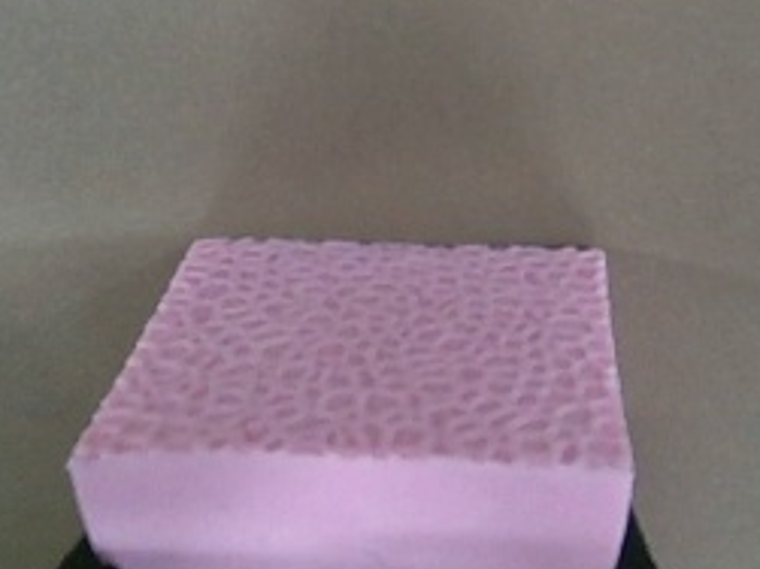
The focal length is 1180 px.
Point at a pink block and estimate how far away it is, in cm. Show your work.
Pixel: (355, 467)
Edges: (89, 534), (622, 534)
Size in the image = 622 − 89 = 533 px
True size ≈ 5.6 cm
Distance from the camera = focal length × true size / size in the image = 1180 × 5.6 / 533 = 12.4 cm
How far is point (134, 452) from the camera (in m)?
0.12
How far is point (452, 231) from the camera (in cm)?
17.3
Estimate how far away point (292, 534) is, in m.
0.12
